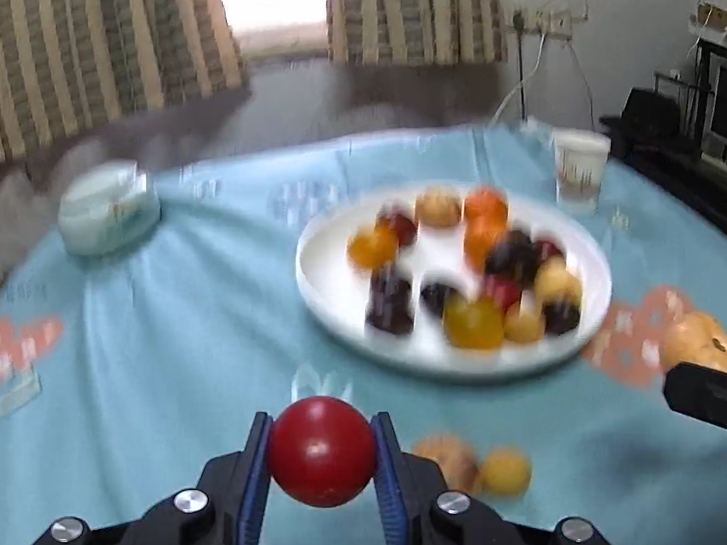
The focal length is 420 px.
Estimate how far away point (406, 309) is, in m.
0.274
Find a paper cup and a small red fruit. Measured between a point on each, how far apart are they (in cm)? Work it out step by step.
Paper cup: pixel (581, 151), depth ≈ 36.0 cm
Small red fruit: pixel (321, 445), depth ≈ 9.9 cm
Offset in the image plane ≈ 35.2 cm
Depth offset = 36.0 − 9.9 = 26.1 cm
Distance = √(offset in the image plane² + depth offset²) = √(35.2² + 26.1²) = 43.8 cm
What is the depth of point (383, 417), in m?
0.115
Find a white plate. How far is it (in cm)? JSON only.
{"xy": [333, 289], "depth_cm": 32.6}
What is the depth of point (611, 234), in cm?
35.5
